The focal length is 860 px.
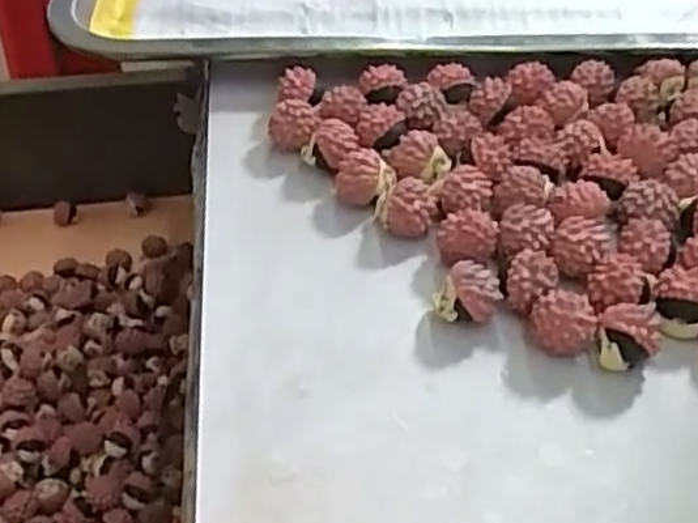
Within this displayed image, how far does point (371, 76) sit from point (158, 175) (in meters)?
0.438

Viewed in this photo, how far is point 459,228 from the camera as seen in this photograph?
0.288m

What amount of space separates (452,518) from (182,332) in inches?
16.28

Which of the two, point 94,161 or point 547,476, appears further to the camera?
point 94,161

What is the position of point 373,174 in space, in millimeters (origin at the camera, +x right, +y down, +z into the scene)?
(9, -31, 309)

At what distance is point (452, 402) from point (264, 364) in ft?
0.198

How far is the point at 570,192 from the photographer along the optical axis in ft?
0.979

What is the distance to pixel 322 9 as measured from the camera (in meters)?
0.407

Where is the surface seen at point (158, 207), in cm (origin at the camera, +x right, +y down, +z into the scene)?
(-16.8, -4.8, 76.7)

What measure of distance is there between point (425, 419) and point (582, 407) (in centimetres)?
4.8

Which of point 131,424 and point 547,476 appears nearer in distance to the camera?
point 547,476

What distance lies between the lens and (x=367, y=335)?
0.916 feet

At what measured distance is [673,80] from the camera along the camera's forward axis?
343 millimetres

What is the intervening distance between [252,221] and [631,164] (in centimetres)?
13.9

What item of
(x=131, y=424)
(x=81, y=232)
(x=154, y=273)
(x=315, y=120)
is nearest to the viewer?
(x=315, y=120)

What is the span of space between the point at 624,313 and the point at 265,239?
12.7 cm

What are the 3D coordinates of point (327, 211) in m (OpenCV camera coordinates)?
(-0.008, -0.019, 0.320)

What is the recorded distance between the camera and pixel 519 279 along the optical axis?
274 mm

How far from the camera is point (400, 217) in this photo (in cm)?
30.2

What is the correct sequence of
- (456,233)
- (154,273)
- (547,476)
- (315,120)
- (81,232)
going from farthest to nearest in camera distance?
(81,232), (154,273), (315,120), (456,233), (547,476)

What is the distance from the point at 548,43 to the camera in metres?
0.360

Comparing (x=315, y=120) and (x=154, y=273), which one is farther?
(x=154, y=273)

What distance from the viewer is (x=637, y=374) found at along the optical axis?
26.5cm
